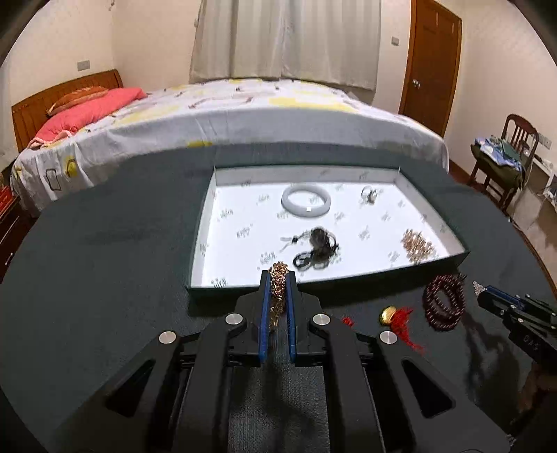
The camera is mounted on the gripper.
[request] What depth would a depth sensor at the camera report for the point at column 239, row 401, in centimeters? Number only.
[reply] 11.8
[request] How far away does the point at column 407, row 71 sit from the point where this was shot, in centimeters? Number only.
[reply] 147.1
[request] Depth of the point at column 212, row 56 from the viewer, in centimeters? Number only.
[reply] 134.0
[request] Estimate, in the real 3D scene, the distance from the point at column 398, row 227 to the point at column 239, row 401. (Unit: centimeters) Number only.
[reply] 28.0
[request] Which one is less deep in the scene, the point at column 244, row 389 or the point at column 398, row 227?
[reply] point at column 244, row 389
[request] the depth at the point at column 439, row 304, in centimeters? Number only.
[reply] 16.6
